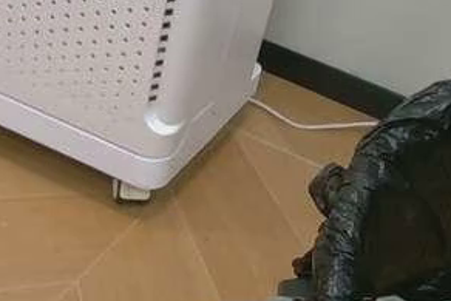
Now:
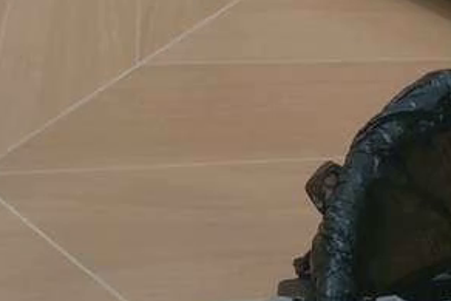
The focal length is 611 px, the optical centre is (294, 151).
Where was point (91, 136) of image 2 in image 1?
out of view
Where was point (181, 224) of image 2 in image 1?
out of view
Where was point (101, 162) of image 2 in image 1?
out of view
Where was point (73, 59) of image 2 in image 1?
out of view
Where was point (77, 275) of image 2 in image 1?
out of view
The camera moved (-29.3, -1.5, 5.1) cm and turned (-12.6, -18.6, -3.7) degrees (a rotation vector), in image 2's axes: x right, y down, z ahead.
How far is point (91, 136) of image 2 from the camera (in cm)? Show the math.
Match in image 1: out of view, so can't triangulate
Estimated depth: about 57.4 cm
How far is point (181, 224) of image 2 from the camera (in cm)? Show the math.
Match in image 1: out of view, so can't triangulate
Estimated depth: about 51.9 cm
